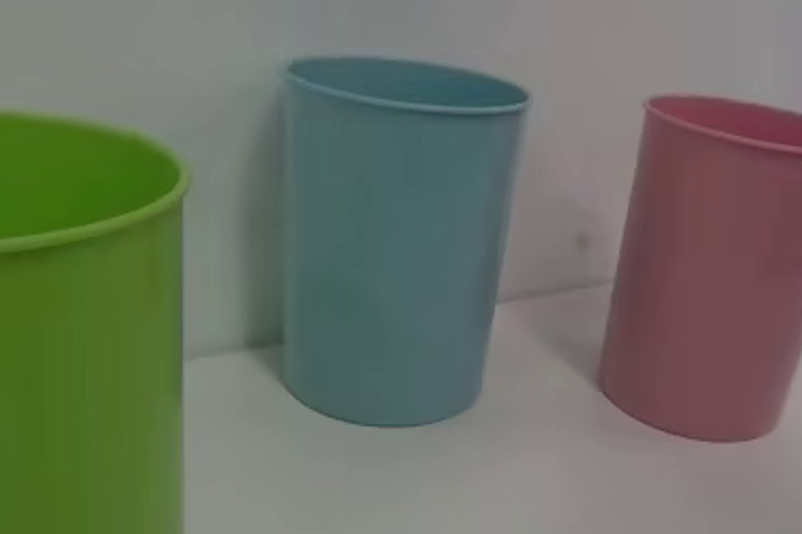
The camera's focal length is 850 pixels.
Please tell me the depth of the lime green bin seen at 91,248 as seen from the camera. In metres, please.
0.263
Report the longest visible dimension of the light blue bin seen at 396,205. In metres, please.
0.267
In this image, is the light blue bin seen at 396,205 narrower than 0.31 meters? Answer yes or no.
Yes.
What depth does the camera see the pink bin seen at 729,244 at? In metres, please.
0.569
